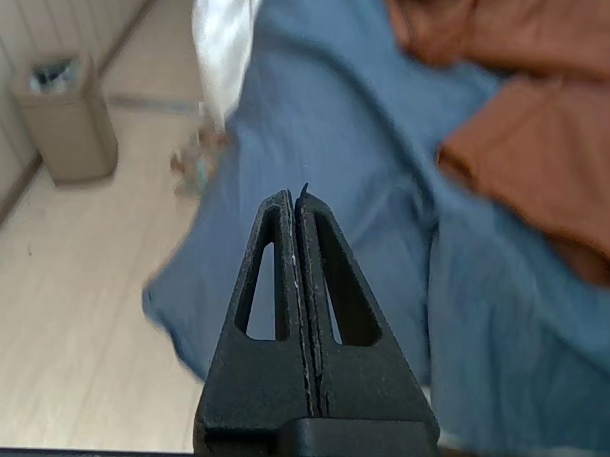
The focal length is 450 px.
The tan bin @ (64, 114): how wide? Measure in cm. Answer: 18.4
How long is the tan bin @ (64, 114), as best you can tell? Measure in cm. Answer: 31.0
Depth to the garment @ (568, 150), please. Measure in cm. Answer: 34.3
